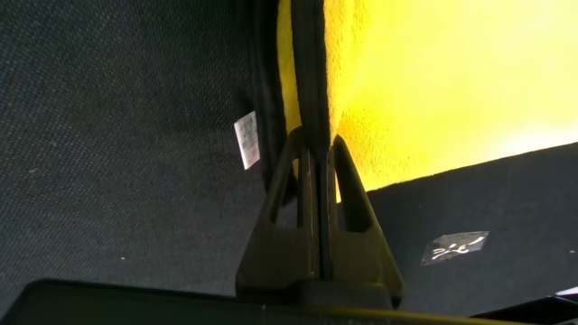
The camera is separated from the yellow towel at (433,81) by 156 mm.
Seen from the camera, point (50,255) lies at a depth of 157 mm.
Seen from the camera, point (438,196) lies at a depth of 206 mm.
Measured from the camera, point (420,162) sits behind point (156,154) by 42 mm.
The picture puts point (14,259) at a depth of 154 mm.
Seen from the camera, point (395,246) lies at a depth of 223 mm.
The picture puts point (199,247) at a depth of 179 mm.
